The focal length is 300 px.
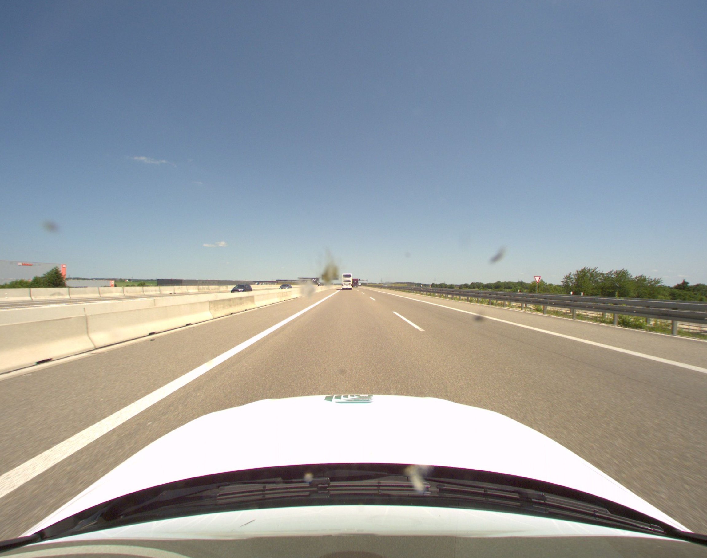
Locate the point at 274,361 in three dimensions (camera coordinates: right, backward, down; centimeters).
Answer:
(-157, -580, 160)

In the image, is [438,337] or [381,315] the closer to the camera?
[438,337]

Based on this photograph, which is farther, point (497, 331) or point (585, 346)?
point (497, 331)

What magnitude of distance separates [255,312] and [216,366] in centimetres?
1101

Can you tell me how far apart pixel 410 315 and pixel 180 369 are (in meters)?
10.6

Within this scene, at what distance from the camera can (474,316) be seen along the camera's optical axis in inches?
537

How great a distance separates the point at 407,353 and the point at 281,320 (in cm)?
735

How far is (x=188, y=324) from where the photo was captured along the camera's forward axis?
36.0 feet

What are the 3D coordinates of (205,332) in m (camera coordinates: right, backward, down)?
(-4.73, -9.36, 1.68)

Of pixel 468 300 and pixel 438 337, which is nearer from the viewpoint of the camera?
pixel 438 337

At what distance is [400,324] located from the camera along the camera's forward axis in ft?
35.7

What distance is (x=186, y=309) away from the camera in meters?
11.1

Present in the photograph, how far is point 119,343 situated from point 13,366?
245cm

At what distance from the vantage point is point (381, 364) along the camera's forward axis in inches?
217

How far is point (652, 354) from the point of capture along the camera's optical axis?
6.41 metres

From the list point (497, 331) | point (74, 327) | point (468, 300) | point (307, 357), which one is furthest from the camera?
point (468, 300)

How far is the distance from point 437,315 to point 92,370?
12366mm

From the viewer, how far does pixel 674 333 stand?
9.63 meters

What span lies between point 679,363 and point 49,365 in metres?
11.8

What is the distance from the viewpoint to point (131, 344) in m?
7.44

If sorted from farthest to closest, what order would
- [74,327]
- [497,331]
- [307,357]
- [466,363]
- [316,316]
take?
[316,316], [497,331], [74,327], [307,357], [466,363]

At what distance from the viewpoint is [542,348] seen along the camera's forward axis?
22.7 feet

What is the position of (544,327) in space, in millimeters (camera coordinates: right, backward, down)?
(6302, -10063, 1596)
